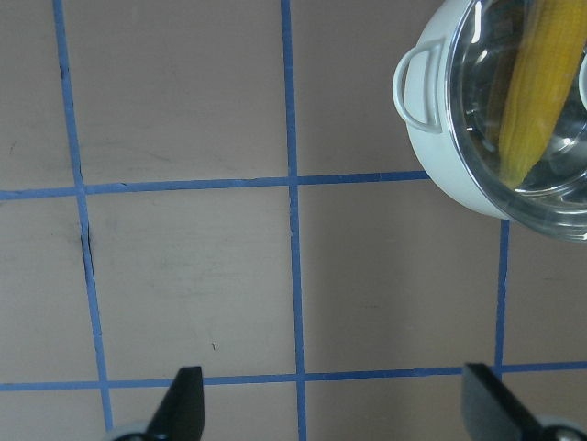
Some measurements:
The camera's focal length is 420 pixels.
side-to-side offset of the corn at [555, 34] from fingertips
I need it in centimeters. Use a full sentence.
For the fingers to line up with the corn at [555, 34], the hand should shift 21.0 cm to the right.
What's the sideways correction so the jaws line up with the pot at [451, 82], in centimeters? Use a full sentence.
The lateral move that lines the hand up with the pot at [451, 82] is 10.9 cm to the right.
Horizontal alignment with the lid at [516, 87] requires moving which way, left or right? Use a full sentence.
In this image, the lid at [516, 87] sits on the gripper's right.
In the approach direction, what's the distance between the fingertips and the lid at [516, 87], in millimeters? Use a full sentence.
Depth-wise, along the approach, the lid at [516, 87] lies in front of the fingers by 242 mm.
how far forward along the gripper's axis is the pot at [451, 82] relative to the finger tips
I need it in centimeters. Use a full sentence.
Ignoring sideways offset, the pot at [451, 82] is ahead of the fingertips along the gripper's pointing direction by 18.6 cm.
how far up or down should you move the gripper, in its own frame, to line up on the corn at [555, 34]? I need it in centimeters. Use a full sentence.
In the gripper frame, the vertical correction needed to align with the corn at [555, 34] is 19.6 cm up.
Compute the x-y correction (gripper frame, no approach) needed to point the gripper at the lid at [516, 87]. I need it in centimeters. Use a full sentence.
Aligning the claw with the lid at [516, 87] in gripper coordinates takes 18.9 cm to the right and 15.5 cm up.
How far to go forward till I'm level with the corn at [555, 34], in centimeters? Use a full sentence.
The corn at [555, 34] lies ahead of the gripper tips, along the gripper axis, by 22.2 cm.
